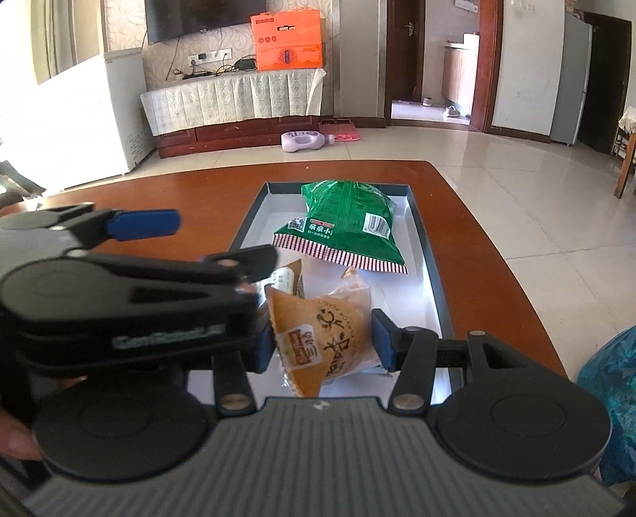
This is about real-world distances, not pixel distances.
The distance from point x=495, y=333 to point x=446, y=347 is 17.4 cm.
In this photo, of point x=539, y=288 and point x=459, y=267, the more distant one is point x=539, y=288.
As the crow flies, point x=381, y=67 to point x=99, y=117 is 197.5 cm.
